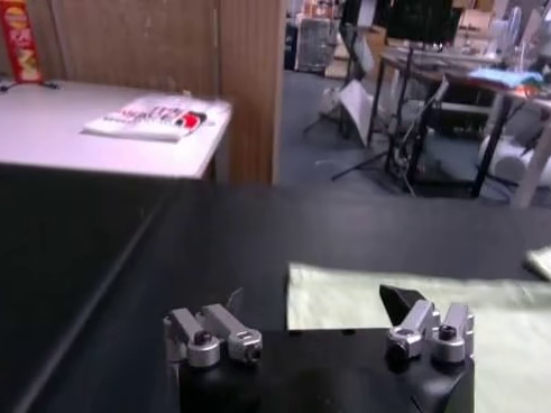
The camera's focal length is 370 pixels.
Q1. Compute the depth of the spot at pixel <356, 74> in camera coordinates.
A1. ~3840 millimetres

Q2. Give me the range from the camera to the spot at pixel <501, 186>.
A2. ~2638 millimetres

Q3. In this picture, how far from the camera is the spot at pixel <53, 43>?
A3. ~1206 millimetres

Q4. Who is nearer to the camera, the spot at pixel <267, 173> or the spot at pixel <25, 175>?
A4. the spot at pixel <25, 175>

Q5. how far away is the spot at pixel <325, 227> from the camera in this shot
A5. ~514 millimetres

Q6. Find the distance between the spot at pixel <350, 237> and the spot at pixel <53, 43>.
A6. ~1208 millimetres

